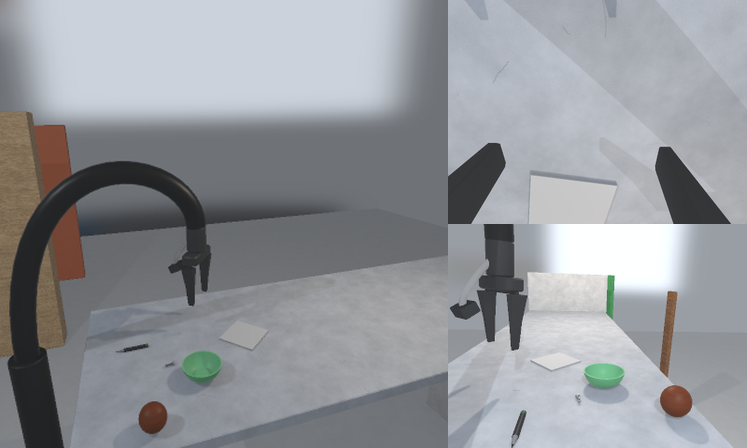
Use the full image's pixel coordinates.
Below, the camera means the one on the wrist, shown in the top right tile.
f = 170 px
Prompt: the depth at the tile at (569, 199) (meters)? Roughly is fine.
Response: 0.23 m

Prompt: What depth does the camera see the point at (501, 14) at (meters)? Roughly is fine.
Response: 0.14 m

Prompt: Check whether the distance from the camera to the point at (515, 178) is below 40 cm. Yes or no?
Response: Yes

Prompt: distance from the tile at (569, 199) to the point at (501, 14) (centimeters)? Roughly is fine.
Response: 22 cm

